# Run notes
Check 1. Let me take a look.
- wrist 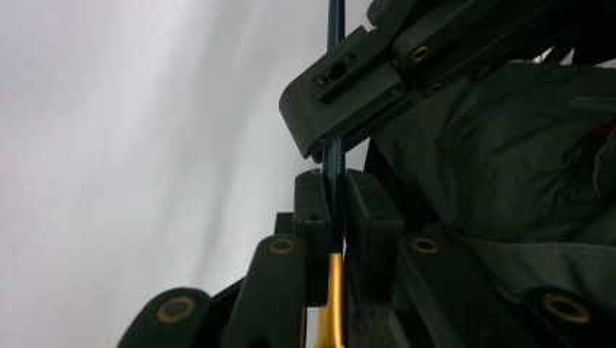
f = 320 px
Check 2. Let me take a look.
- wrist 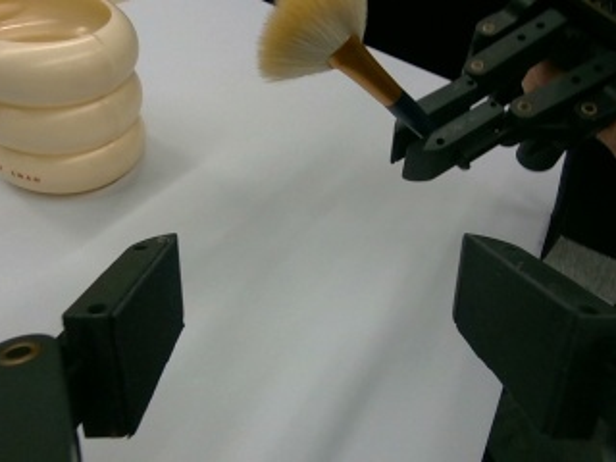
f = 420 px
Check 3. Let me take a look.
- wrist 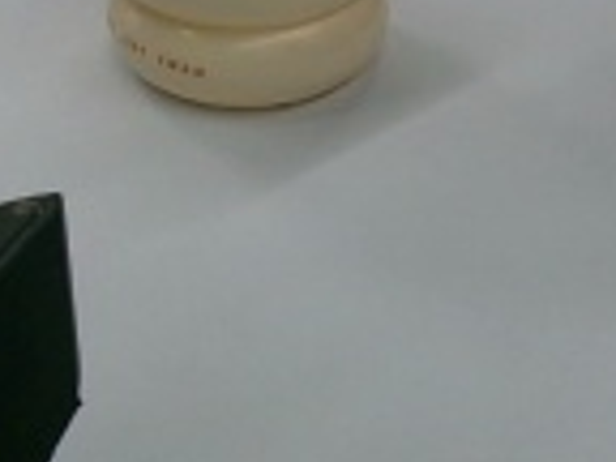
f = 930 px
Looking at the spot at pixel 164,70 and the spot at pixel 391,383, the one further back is the spot at pixel 164,70.
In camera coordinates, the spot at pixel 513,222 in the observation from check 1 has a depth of 26.2 cm.
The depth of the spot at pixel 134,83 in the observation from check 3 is 33.5 cm.
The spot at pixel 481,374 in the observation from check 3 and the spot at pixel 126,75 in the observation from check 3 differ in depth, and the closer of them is the spot at pixel 481,374 in the observation from check 3.
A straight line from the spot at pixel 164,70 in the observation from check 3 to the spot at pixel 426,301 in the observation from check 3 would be 12.4 cm long.
